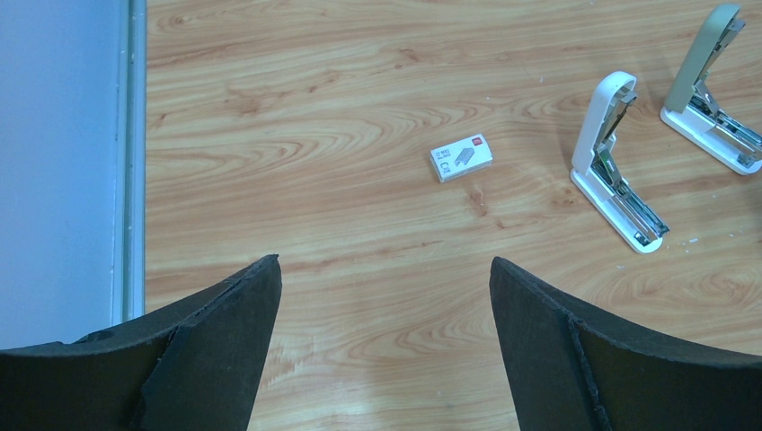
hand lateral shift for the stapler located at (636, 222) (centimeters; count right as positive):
22.9
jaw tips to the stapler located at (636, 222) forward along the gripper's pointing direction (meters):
0.140
